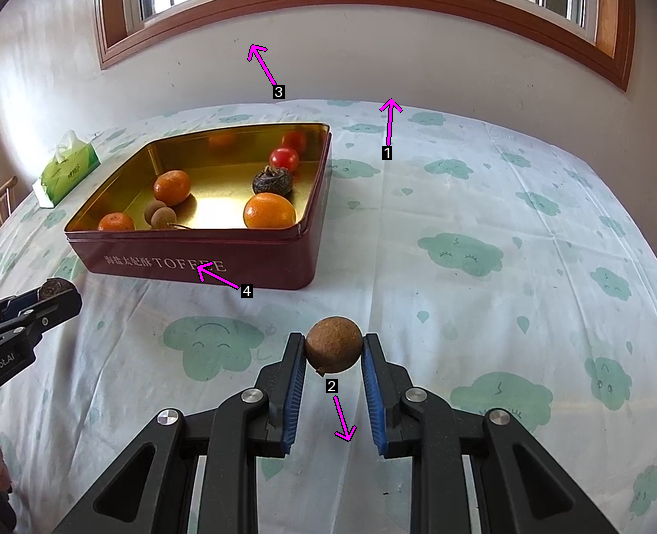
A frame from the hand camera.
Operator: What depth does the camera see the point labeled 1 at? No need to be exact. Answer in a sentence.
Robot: The camera is 54 centimeters from the point labeled 1.
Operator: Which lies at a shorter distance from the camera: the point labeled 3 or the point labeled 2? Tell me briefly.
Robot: Looks like the point labeled 2.
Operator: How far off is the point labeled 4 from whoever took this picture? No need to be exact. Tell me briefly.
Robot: 18 centimeters from the camera.
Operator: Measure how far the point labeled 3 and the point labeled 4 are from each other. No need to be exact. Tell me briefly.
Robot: Around 62 centimeters.
